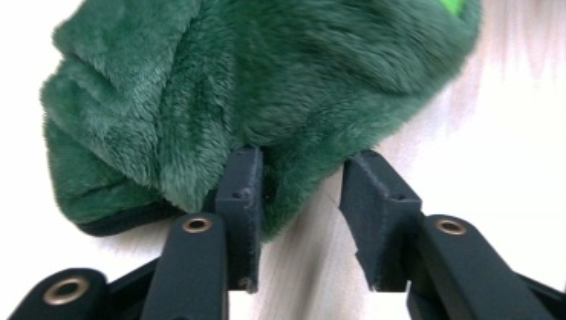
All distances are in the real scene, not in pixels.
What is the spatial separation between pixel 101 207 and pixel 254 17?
0.285 feet

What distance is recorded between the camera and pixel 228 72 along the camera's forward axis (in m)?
0.111

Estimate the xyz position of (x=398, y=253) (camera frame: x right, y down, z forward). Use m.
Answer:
(0.026, 0.021, 0.077)

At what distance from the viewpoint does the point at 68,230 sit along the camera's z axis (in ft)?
0.446

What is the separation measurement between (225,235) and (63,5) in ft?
0.689

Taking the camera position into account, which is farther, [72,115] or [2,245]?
[2,245]

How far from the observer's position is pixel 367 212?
0.272 feet

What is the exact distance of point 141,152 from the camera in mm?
114

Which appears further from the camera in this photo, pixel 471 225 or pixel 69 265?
pixel 69 265

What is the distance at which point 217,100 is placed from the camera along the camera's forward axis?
113 millimetres

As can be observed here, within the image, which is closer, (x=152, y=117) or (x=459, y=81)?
(x=152, y=117)

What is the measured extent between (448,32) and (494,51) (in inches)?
3.77

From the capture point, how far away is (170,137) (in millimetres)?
115

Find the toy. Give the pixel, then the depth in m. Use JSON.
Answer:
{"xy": [256, 66], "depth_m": 0.108}

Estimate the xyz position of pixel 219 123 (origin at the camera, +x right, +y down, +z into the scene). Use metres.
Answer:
(-0.021, -0.012, 0.109)

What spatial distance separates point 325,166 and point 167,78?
64 millimetres

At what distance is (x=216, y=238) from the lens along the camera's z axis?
65 mm

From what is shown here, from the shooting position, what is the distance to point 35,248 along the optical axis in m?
0.133
